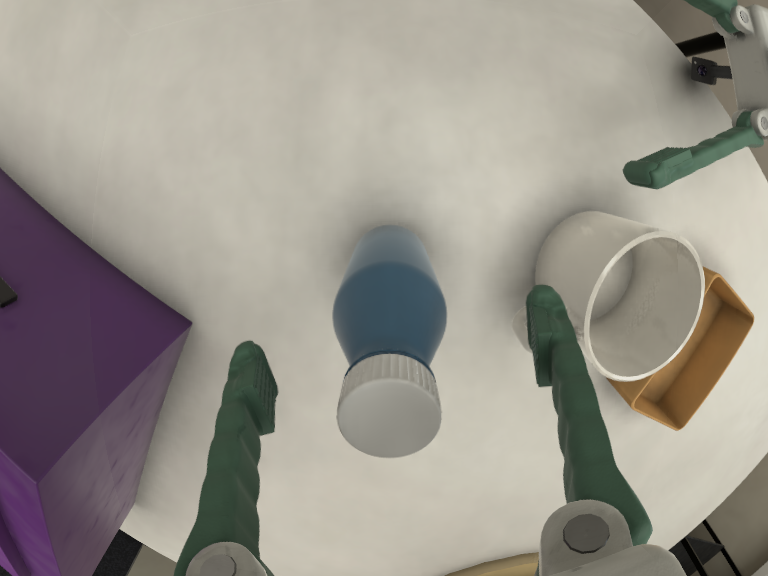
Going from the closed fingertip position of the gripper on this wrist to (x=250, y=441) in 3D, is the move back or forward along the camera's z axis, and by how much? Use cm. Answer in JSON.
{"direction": "back", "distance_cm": 5.2}

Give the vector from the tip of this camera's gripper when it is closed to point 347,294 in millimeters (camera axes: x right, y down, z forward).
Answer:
(-23, -24, 1)

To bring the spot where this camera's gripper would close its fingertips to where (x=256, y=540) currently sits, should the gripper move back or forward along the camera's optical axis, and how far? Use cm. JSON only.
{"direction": "back", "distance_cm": 8.7}

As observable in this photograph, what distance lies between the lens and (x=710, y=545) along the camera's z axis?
959 mm

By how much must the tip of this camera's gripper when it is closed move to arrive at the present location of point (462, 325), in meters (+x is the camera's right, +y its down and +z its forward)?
(0.063, 0.006, 0.146)

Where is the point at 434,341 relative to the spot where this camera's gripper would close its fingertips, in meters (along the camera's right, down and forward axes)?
(0.016, -0.003, -0.015)

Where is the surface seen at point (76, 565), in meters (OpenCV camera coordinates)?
(-0.320, 0.289, 0.216)

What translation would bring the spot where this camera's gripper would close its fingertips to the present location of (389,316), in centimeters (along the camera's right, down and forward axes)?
(-0.3, -1.5, -2.5)

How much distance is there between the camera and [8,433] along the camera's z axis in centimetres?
12.3

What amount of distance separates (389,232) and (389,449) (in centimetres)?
16.8

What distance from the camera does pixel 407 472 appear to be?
0.381m

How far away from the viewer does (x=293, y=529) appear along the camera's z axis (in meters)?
0.427

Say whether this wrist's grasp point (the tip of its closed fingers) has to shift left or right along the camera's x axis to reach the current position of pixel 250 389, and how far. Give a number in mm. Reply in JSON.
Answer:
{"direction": "left", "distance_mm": 59}

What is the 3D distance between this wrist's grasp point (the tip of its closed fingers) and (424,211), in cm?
14.6

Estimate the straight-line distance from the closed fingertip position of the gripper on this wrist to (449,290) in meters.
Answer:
0.147

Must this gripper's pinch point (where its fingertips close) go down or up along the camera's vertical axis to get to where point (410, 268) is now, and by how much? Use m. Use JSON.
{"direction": "up", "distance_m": 0.036}

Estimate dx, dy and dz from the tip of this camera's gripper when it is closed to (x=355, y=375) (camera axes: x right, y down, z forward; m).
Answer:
(-0.015, 0.002, -0.056)

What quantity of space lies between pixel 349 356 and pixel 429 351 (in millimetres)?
33

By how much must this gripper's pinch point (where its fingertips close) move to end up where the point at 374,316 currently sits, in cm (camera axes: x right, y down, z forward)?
(-0.9, -1.5, -2.3)

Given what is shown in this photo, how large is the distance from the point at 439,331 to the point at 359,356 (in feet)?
0.154
